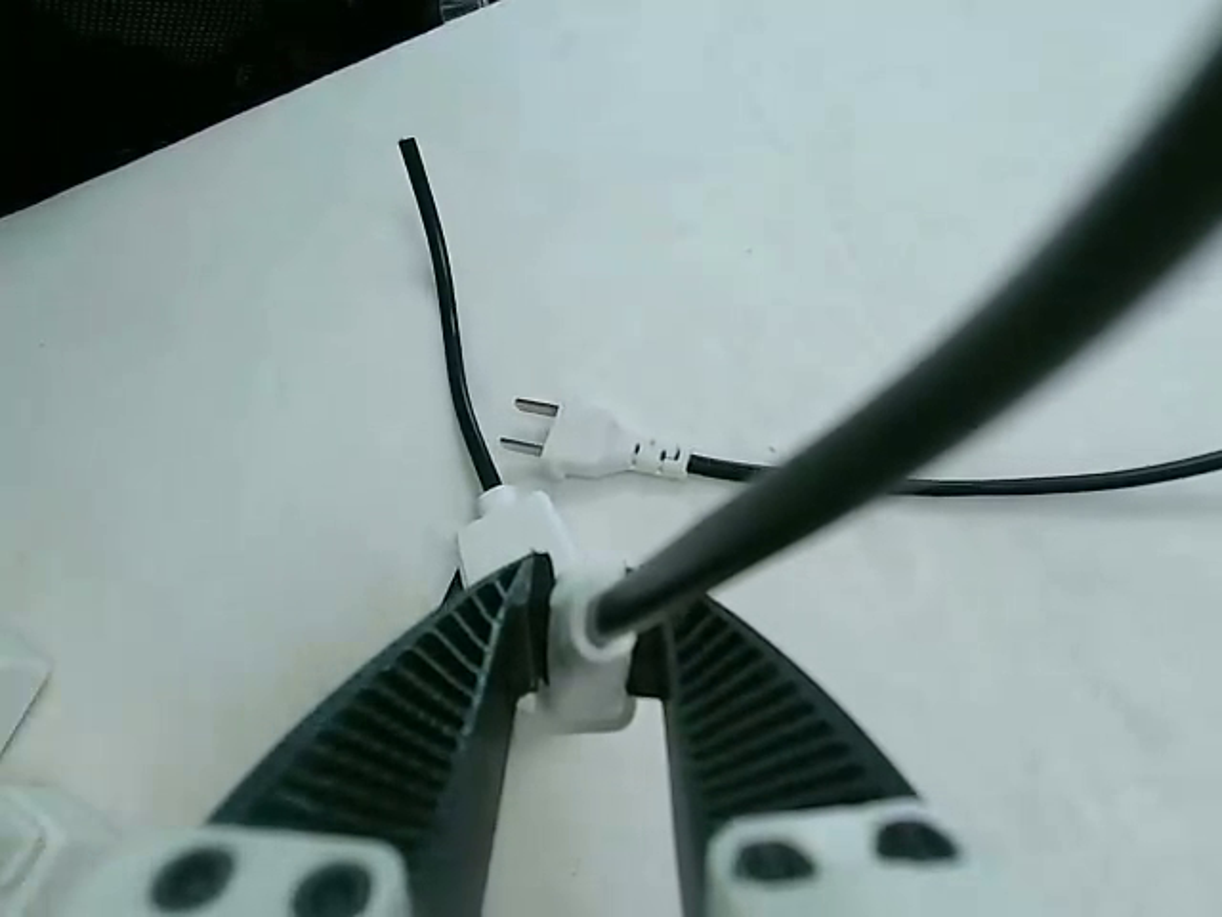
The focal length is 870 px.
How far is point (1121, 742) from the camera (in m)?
0.177
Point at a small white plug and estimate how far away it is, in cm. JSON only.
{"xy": [587, 444], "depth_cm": 21.7}
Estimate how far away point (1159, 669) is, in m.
0.180
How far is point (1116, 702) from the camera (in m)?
0.180
